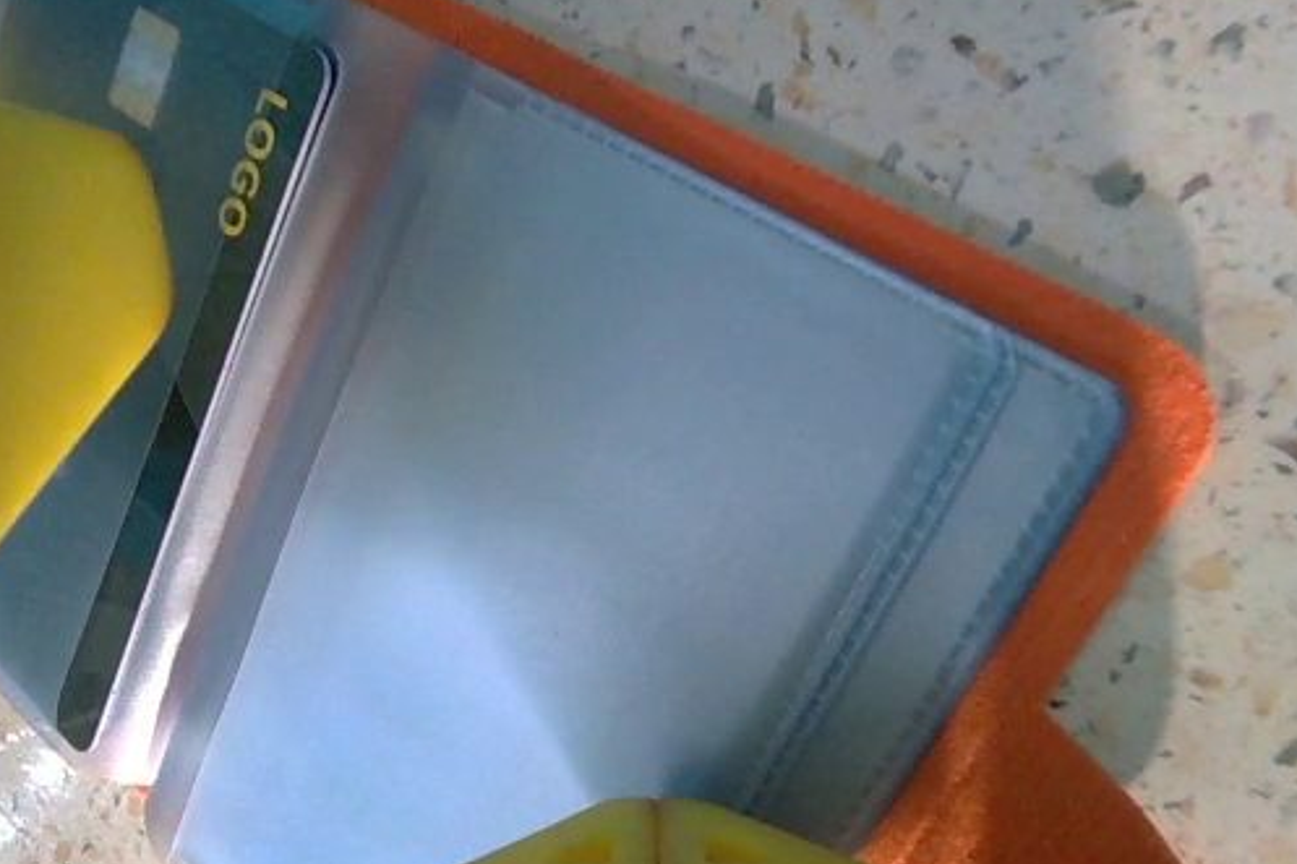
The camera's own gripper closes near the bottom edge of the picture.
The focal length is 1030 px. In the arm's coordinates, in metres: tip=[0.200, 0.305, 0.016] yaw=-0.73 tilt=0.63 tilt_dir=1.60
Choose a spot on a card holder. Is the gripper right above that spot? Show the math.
Card holder: pixel (591, 413)
Where the gripper would land: (693, 829)
Offset right in the picture ≈ -0.006 m
Offset up in the picture ≈ 0.040 m
Picture right, in the arm's axes = (cos(yaw), sin(yaw)) = (cos(-0.73), sin(-0.73)) = (0.745, -0.667)
Picture up, in the arm's axes = (-sin(yaw), cos(yaw)) = (0.667, 0.745)
Move = offset right · picture right + offset up · picture up = -0.006 · (0.745, -0.667) + 0.040 · (0.667, 0.745) = (0.022, 0.034) m
Goal = tip + move = (0.200, 0.305) + (0.022, 0.034) = (0.222, 0.339) m
Distance to move = √(0.022² + 0.034²) = 0.040 m
Lined up (within 0.02 m)? 0.040 ≥ 0.02, so no
